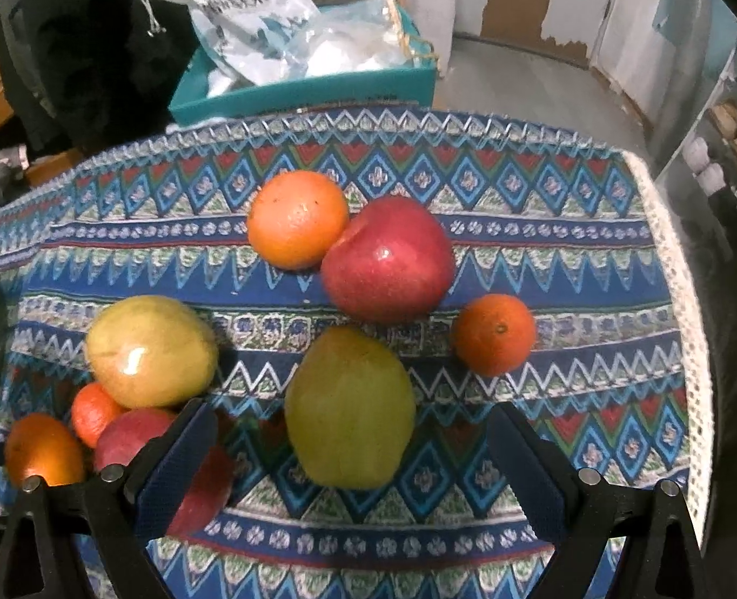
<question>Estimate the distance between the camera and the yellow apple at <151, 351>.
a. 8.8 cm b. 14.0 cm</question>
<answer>b</answer>
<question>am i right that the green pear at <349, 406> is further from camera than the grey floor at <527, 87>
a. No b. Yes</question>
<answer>a</answer>
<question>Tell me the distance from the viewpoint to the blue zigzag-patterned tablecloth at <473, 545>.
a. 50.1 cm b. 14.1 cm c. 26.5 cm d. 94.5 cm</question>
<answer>b</answer>
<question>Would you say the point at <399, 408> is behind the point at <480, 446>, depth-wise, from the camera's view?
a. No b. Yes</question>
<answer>a</answer>
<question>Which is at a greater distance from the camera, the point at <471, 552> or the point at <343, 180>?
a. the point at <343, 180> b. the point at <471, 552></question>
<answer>a</answer>
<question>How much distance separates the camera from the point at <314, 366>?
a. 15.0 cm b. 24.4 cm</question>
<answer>a</answer>
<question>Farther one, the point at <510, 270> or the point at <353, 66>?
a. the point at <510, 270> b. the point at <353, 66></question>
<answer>b</answer>
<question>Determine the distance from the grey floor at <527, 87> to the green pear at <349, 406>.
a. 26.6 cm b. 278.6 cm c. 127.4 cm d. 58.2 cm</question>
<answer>c</answer>
